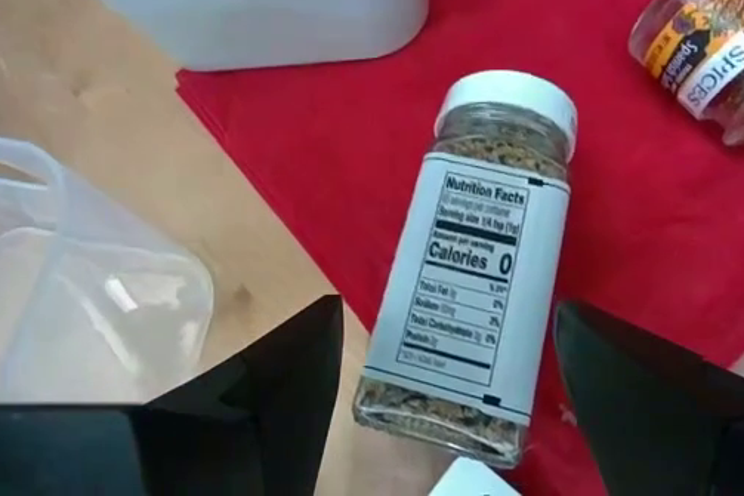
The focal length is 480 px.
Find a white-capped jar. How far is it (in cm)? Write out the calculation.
Position in the image: (468, 259)
Edge pixels: (433, 443), (532, 75)
Apparent size = √((532 − 433)² + (443 − 75)²) = 381 px
Actual size ≈ 10.7 cm
Distance = focal length × actual size ÷ apparent size = 480 × 10.7 ÷ 381 = 13.5 cm
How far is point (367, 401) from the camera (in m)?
0.118
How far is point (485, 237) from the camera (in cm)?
12.5
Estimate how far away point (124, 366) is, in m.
0.186
